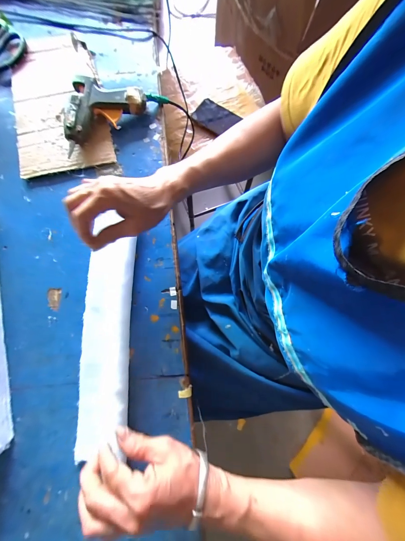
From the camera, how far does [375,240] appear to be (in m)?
0.154

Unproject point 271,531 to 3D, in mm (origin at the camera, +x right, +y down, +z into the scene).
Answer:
(64, 242, 213)

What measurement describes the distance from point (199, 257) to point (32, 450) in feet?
1.113

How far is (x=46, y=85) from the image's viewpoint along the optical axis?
1.289 feet

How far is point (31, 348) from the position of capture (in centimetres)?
30.6

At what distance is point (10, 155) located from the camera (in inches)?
14.54

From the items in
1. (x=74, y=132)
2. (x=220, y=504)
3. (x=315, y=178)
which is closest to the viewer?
(x=315, y=178)

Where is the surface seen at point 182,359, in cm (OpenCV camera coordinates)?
(-2.7, 11.9, 30.7)

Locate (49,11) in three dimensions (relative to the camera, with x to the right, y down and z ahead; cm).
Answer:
(-29.3, -49.4, 43.6)

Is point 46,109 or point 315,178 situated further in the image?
point 46,109

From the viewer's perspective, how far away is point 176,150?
63.1 cm

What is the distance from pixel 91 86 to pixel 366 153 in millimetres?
406

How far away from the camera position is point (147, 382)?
29.9cm

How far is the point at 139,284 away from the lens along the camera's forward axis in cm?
32.6

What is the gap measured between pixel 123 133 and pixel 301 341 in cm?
40.8

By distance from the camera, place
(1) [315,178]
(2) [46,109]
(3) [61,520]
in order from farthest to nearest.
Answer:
(2) [46,109], (3) [61,520], (1) [315,178]

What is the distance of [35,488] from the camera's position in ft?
0.901

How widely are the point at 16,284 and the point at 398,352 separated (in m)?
0.430

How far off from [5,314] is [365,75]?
0.456 m

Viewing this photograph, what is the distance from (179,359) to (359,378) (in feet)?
0.673

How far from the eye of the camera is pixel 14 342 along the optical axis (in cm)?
30.7

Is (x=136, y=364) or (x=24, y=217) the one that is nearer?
(x=136, y=364)
